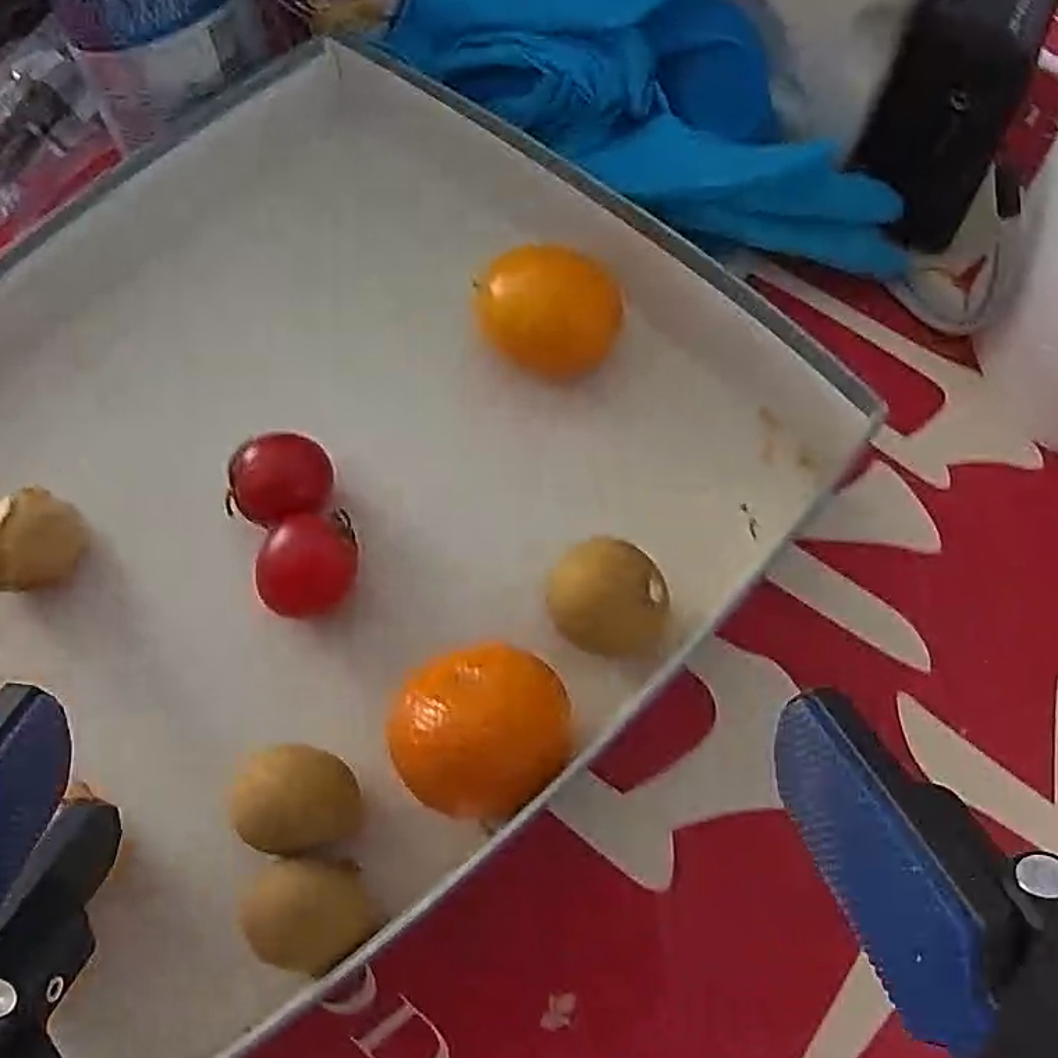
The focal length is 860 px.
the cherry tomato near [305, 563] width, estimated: 0.024 m
